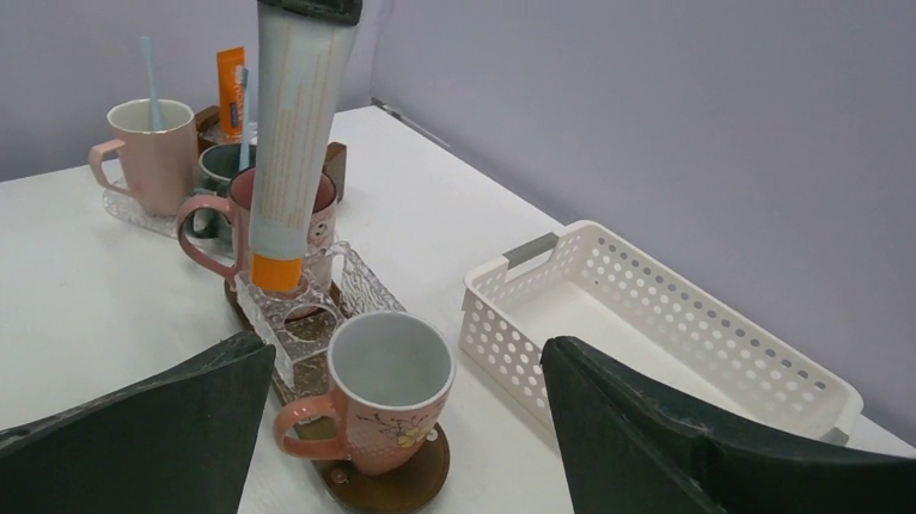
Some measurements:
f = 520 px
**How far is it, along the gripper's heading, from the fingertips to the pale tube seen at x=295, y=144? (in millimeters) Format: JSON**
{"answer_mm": 124}

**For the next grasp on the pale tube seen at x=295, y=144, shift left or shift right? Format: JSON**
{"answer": "left"}

